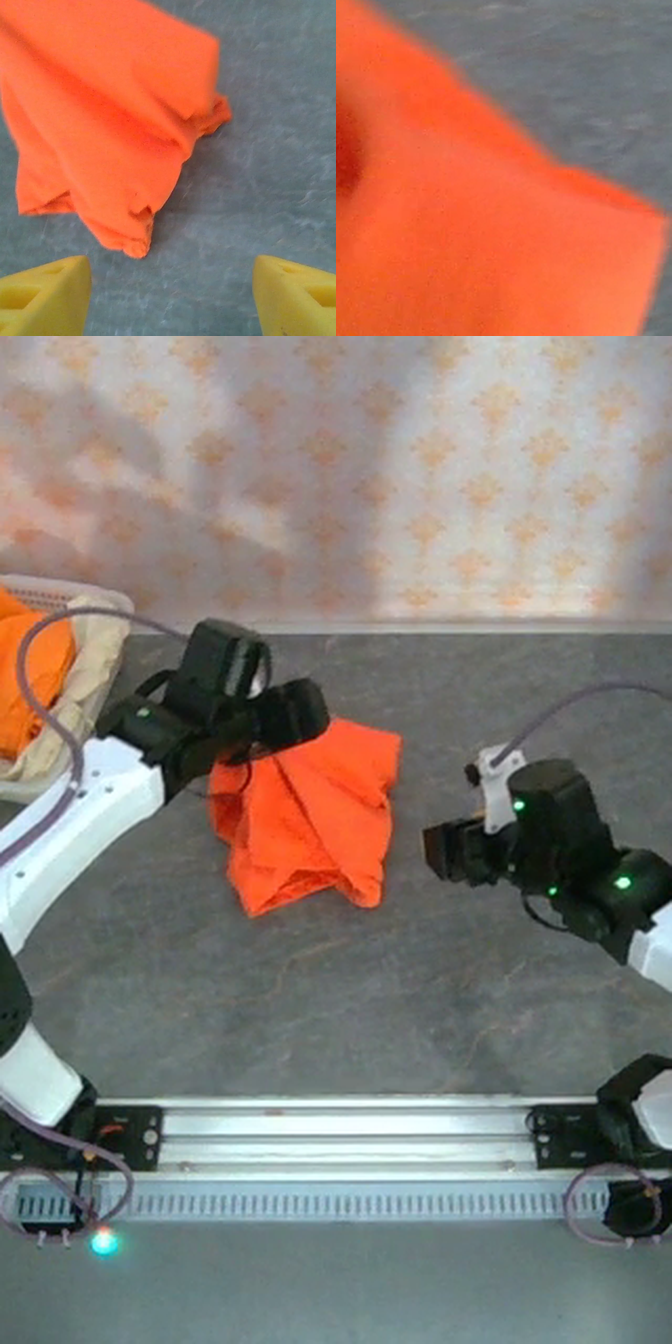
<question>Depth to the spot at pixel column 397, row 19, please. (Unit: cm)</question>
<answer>about 34.2 centimeters</answer>
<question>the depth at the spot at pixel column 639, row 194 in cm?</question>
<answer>about 41.6 centimeters</answer>
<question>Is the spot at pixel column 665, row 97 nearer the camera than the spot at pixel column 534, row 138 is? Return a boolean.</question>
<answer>false</answer>
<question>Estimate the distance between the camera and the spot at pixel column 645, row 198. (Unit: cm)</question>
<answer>about 41.6 centimeters</answer>
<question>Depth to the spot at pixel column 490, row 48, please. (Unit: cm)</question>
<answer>about 37.2 centimeters</answer>
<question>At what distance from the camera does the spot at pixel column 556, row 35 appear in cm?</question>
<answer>about 40.2 centimeters</answer>
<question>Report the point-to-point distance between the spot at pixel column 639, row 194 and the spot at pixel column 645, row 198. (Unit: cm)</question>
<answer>about 0.5 centimeters</answer>
